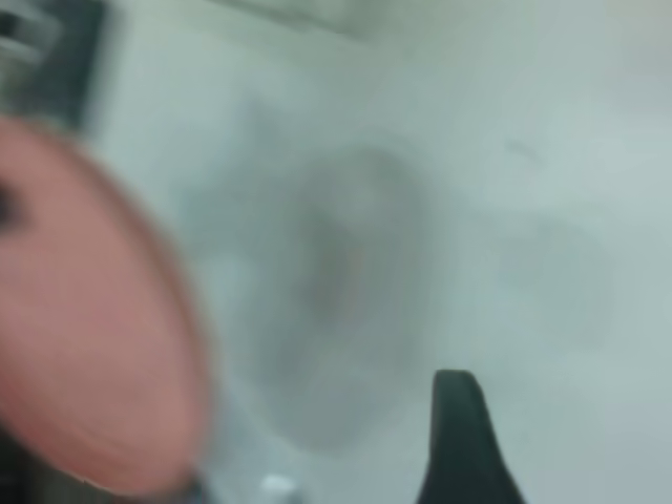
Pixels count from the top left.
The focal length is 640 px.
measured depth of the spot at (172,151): 553 millimetres
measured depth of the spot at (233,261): 457 millimetres
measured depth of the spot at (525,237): 264 millimetres
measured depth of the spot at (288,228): 403 millimetres
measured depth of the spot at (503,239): 272 millimetres
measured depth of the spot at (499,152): 277 millimetres
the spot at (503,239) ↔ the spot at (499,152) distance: 38 millimetres
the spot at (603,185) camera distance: 239 millimetres
